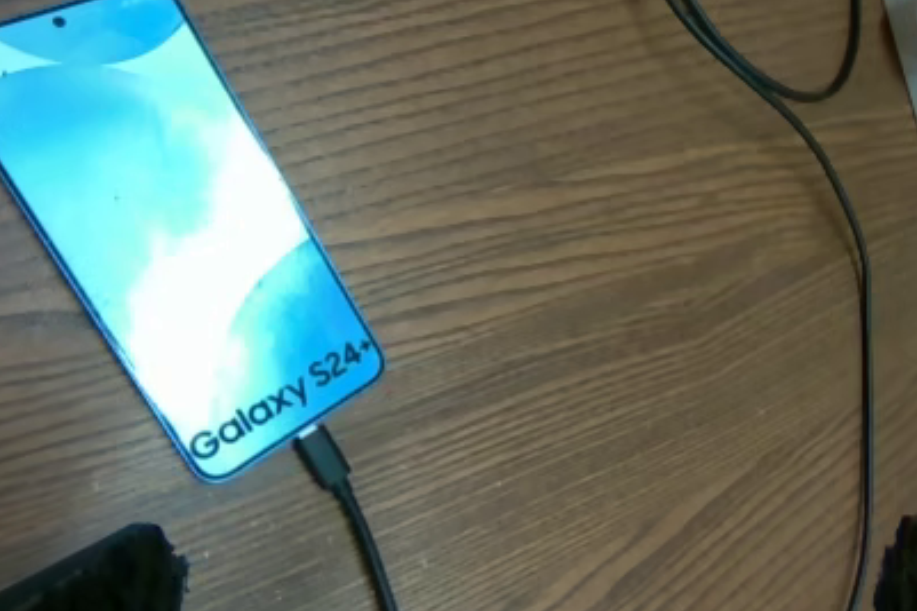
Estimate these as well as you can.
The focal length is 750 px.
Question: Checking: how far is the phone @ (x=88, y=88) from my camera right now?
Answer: ~0.236 m

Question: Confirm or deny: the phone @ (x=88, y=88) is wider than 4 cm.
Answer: yes

